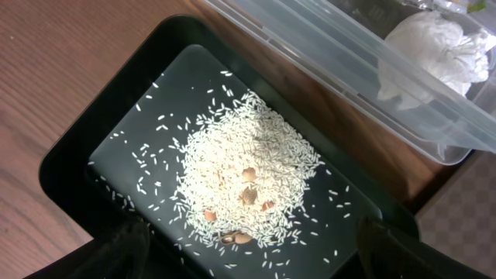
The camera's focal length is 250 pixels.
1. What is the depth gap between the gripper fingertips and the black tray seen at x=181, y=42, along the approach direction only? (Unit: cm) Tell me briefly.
17.2cm along the approach axis.
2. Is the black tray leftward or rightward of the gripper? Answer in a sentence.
I'm going with left.
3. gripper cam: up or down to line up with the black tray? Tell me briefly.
Up from the camera's view.
